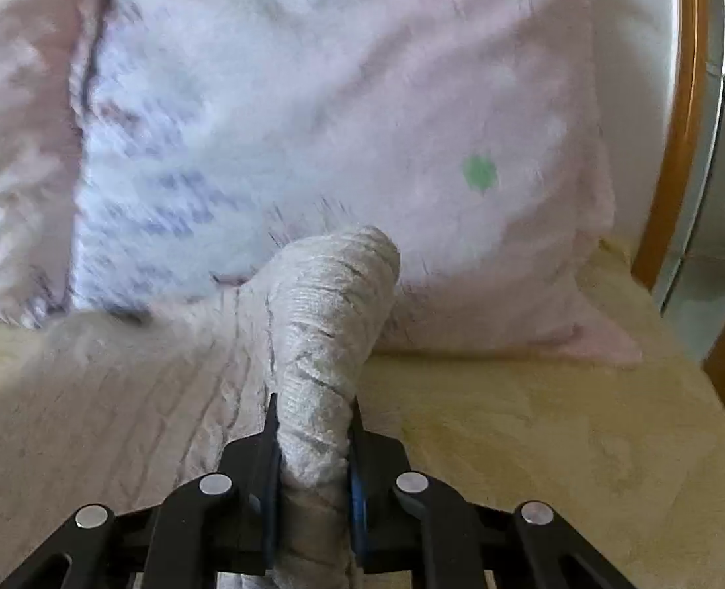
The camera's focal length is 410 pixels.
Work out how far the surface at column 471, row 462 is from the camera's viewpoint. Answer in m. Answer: Somewhere near 0.216 meters.
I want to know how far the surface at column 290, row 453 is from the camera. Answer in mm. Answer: I'd say 91 millimeters.
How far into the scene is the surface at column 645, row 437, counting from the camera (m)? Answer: I'd say 0.223 meters.
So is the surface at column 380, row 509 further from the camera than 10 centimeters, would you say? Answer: No.
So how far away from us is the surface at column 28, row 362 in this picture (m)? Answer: Looks like 0.248 meters.
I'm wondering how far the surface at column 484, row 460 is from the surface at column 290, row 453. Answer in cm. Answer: That's roughly 16.5 centimeters.
